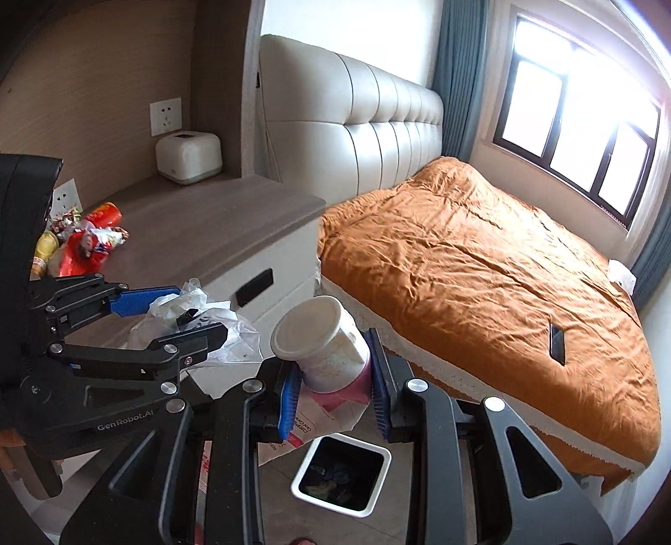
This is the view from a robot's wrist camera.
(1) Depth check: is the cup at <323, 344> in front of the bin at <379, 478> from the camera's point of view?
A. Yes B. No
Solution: A
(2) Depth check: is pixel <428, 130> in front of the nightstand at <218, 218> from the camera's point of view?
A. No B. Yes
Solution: A
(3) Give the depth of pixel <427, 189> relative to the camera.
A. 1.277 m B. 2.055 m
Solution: A
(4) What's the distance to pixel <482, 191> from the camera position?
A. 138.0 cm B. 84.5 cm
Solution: A
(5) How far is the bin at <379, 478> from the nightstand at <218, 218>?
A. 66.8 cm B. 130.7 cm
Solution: A
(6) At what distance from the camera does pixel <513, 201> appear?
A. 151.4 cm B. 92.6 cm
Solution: A
